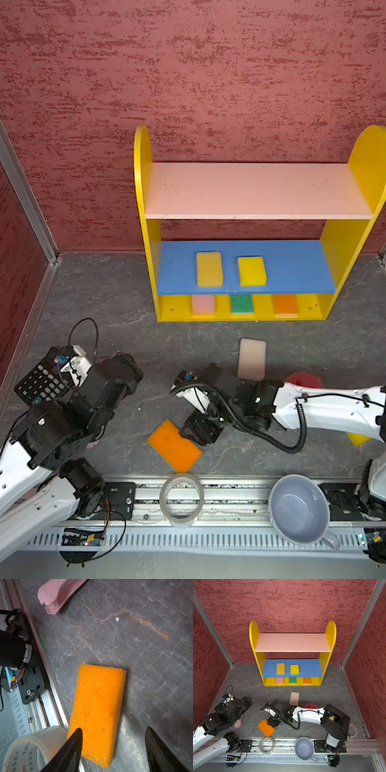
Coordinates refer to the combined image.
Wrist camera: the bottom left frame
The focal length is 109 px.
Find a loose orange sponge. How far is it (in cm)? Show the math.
Pixel: (98, 709)
Endpoints: (72, 712), (119, 719)
Size in pixels = √((119 - 72)² + (719 - 712)²) = 48 px
Actual size ≈ 6.9 cm
Distance = focal length × actual size / size in pixels = 109 × 6.9 / 48 = 15.7 cm
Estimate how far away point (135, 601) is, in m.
0.16
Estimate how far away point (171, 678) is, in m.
0.14
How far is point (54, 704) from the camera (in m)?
0.20
